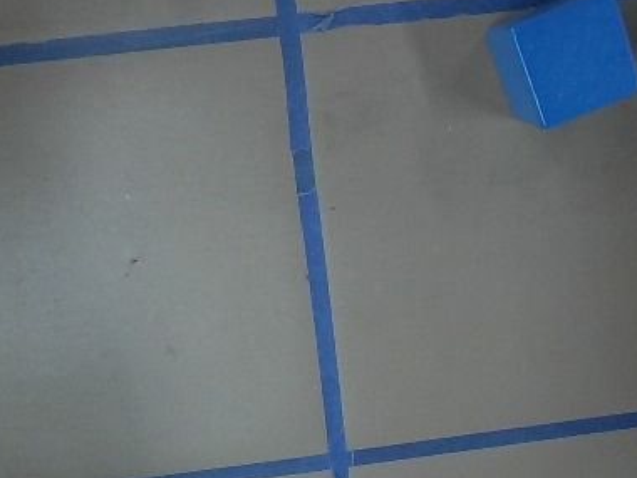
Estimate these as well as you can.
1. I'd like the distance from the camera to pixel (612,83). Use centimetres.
34.4cm
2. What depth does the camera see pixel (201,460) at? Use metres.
0.440m
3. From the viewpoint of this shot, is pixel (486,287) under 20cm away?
no
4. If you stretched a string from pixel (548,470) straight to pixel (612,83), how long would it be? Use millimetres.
231mm
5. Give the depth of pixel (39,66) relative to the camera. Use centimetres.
38.6cm
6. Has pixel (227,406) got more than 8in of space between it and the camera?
yes
